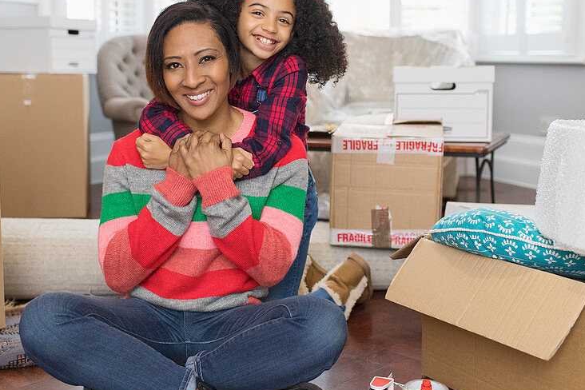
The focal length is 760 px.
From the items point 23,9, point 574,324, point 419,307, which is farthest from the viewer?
point 23,9

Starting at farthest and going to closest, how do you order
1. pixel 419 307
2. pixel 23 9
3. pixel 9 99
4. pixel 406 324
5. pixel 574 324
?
pixel 23 9 → pixel 9 99 → pixel 406 324 → pixel 419 307 → pixel 574 324

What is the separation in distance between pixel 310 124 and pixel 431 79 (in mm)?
1043

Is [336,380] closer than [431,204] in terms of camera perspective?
Yes

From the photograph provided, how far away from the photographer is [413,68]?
283 centimetres

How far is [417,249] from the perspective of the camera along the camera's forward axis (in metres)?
1.78

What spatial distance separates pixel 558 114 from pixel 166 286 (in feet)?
11.1

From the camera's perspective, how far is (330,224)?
95.9 inches

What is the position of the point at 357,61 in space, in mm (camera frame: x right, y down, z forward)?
(365, -751, 4258)

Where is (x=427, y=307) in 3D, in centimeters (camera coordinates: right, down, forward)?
(30, 25, 169)

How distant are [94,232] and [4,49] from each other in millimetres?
1207

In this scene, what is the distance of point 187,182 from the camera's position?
1451 mm

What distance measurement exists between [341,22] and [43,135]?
2.30 meters

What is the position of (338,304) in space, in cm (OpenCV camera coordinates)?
(13, 31, 217)

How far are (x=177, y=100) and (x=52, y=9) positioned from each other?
2.89 metres

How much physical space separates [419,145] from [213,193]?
1.09m

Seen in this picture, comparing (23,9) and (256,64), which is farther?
(23,9)

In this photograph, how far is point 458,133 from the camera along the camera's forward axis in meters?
2.85

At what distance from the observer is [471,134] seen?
9.32ft

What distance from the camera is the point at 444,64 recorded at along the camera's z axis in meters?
4.13

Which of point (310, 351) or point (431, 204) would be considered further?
point (431, 204)

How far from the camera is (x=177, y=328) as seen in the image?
1.55m

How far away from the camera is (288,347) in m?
1.45
